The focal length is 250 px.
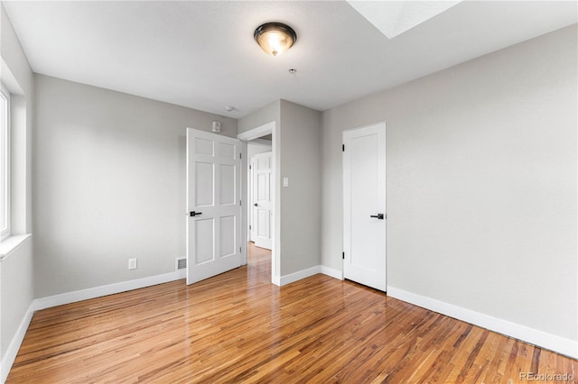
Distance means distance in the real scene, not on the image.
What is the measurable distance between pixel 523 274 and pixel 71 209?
14.4ft

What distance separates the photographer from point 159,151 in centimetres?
331

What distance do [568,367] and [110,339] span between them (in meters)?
3.45

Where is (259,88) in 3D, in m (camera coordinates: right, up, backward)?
(-0.35, 1.22, -2.92)

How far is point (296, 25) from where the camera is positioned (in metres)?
1.82

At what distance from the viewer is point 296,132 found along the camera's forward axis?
3438mm

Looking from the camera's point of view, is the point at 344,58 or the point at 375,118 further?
the point at 375,118

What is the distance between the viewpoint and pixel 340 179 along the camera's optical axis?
11.5 ft

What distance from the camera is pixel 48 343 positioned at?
6.56 ft

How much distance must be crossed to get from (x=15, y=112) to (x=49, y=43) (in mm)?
689

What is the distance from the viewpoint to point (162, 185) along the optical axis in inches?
131

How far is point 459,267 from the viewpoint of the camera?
93.8 inches

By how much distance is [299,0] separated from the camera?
1.57m

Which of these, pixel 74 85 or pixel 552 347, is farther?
pixel 74 85

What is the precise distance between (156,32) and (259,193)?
3941 mm

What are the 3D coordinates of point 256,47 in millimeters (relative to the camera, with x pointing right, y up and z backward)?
(-268, 1211, -2074)

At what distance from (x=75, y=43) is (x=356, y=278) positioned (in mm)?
3767

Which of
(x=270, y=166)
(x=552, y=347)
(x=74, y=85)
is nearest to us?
(x=552, y=347)

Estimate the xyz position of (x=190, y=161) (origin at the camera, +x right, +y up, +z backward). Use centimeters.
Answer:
(-129, 39, -324)

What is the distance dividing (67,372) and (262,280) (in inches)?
80.9

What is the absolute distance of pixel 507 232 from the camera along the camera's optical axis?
2121 mm

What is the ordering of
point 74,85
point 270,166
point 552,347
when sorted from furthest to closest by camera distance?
point 270,166, point 74,85, point 552,347
